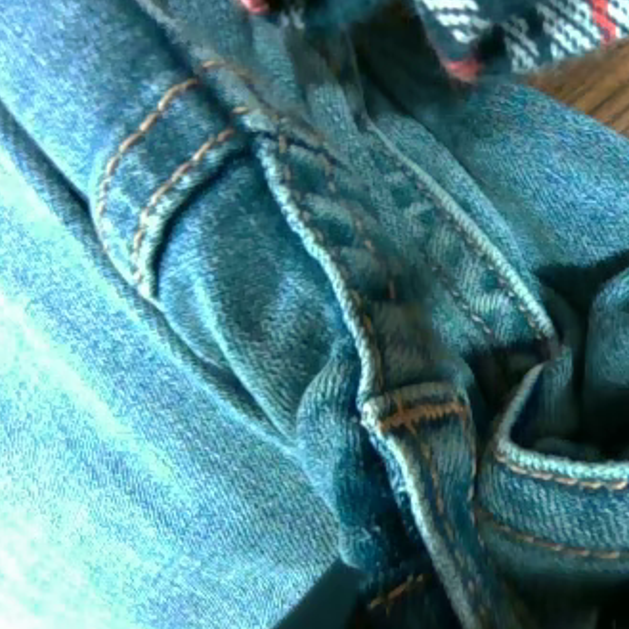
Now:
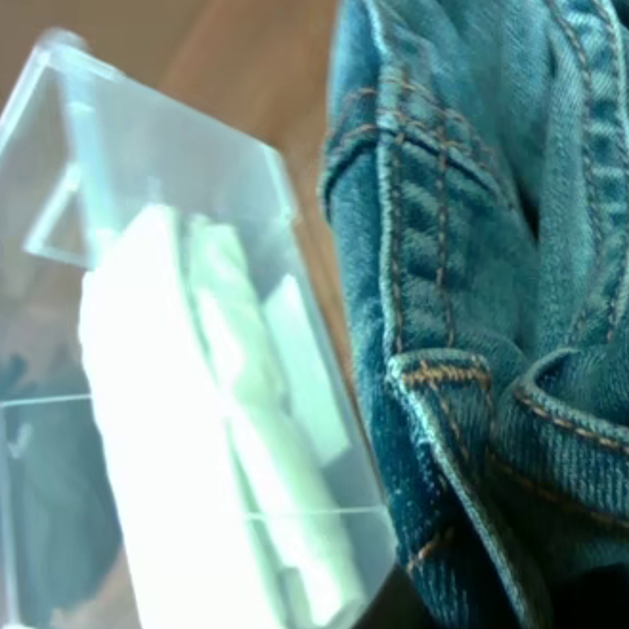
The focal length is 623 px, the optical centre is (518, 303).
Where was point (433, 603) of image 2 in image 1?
on the gripper
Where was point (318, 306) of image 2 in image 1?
out of view
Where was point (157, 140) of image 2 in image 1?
out of view
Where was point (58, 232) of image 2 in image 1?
out of view
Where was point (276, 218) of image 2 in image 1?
out of view
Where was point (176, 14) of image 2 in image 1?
out of view
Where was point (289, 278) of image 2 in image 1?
out of view
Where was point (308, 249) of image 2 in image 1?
out of view
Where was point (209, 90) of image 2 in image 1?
out of view
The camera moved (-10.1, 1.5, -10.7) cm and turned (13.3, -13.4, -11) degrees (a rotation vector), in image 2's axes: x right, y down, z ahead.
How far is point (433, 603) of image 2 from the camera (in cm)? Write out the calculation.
Match in image 1: it moves with the camera, so can't triangulate
Depth by eye ~ 6.3 cm
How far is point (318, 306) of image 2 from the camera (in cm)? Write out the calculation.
Match in image 1: out of view, so can't triangulate
Depth by eye ~ 38.8 cm
